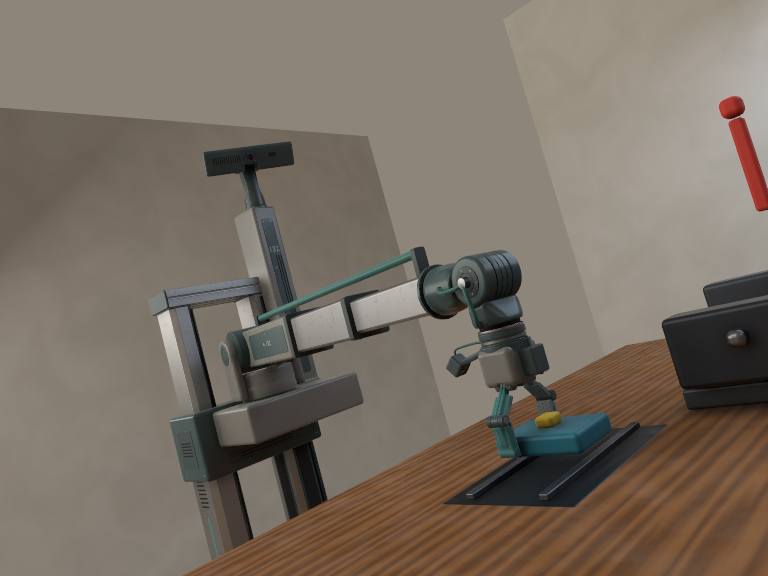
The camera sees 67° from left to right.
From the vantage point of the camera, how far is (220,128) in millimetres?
3887

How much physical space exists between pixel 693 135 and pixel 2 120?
348.6 centimetres

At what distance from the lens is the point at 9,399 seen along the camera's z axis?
2705 mm

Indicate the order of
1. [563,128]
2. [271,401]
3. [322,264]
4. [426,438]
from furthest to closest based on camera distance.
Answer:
[426,438]
[322,264]
[563,128]
[271,401]

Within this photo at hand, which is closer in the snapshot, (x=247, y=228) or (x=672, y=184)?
(x=247, y=228)

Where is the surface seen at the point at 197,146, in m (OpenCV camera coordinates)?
(-1.194, -0.906, 3.731)

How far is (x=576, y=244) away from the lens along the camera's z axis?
3.380 meters

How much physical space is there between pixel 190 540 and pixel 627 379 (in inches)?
107.21

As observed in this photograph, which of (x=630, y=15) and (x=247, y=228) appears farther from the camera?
(x=630, y=15)

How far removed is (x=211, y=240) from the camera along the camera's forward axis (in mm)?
3635

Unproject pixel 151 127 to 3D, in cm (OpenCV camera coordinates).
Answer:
(-141.3, -97.6, 354.1)

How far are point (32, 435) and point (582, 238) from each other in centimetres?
302.1

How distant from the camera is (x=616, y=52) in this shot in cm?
308.7

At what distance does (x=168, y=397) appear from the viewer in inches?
126.52

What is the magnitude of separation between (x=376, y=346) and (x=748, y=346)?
3700 mm

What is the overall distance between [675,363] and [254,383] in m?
0.976

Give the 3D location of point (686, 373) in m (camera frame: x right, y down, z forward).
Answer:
(0.409, 0.116, 0.788)

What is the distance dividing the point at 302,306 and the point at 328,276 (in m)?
0.346

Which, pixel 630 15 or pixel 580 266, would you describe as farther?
pixel 580 266

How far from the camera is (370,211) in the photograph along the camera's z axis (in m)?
4.692

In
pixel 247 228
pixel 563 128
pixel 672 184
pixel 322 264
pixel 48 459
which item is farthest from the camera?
pixel 322 264

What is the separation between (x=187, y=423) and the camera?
1.459 m

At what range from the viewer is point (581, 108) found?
10.680 ft
